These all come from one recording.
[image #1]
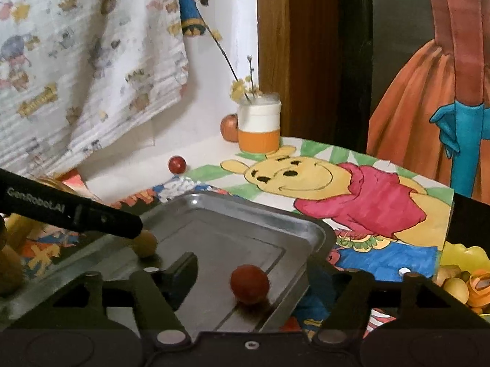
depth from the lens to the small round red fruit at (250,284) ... 0.19 m
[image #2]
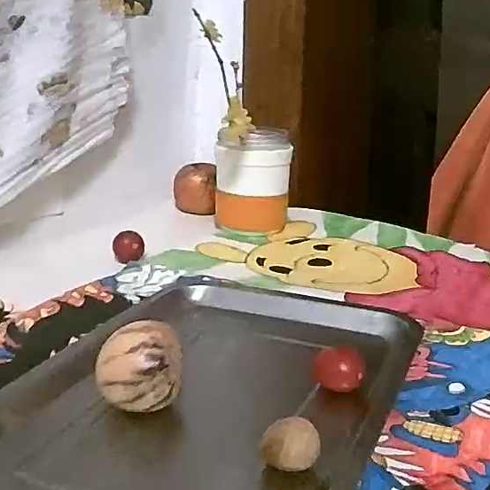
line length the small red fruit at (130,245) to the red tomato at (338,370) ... 0.29 m
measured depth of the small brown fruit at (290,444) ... 0.32 m
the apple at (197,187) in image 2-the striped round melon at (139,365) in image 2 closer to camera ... The striped round melon
